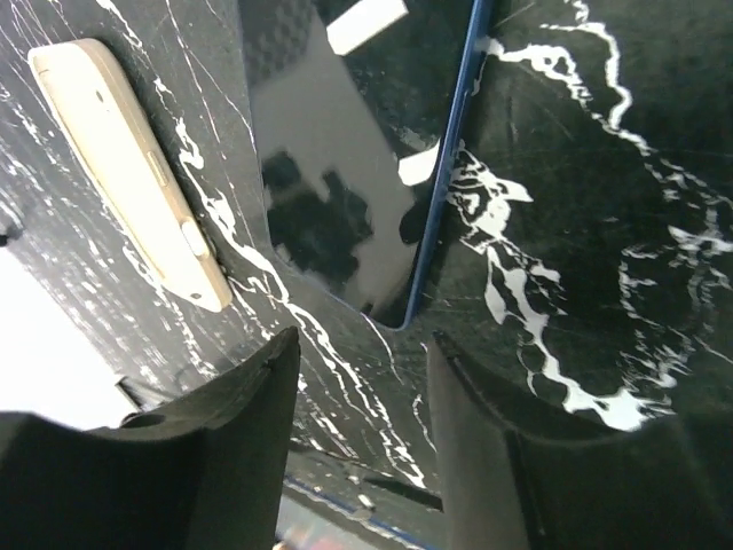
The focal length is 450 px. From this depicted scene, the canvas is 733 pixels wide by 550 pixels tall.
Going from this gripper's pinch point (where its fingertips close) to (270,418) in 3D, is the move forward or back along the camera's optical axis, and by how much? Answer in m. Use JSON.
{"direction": "back", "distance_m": 0.046}

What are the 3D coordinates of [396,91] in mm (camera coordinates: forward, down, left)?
(113, -48, -8)

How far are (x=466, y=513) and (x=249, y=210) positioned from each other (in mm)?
156

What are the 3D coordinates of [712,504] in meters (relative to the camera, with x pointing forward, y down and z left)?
(0.032, 0.016, -0.025)

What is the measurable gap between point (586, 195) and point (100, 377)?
3.098ft

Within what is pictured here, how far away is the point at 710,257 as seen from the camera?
0.322 feet

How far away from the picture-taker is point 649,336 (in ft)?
0.391

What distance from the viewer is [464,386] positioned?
0.095 metres

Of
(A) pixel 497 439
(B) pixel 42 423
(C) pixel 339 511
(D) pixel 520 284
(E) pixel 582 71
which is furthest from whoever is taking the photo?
(C) pixel 339 511

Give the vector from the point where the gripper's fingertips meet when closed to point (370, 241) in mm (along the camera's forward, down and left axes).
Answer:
(5, -33, -3)

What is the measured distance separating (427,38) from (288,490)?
536 mm

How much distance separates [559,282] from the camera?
4.97 inches

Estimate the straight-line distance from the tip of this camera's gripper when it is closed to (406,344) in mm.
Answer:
46

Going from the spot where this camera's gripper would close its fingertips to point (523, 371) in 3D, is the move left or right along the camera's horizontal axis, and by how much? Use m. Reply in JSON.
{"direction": "right", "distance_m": 0.057}

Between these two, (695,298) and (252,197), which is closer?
(695,298)

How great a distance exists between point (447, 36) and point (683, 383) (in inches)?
4.31

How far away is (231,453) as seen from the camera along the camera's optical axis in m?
0.074

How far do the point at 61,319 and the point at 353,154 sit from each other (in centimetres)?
86.1

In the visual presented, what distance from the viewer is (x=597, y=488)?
0.046 meters

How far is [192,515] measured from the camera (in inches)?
2.45

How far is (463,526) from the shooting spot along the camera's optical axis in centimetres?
9.1

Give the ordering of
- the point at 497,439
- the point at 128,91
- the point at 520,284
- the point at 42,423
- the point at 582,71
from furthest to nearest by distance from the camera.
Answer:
the point at 128,91 → the point at 520,284 → the point at 582,71 → the point at 497,439 → the point at 42,423

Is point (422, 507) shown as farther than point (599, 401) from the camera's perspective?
Yes

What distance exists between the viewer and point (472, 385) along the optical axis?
95 millimetres

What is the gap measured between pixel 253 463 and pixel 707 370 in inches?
4.51

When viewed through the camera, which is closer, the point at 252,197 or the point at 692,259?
the point at 692,259

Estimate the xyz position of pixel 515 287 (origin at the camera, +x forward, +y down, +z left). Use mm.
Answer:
(137, 2, -45)
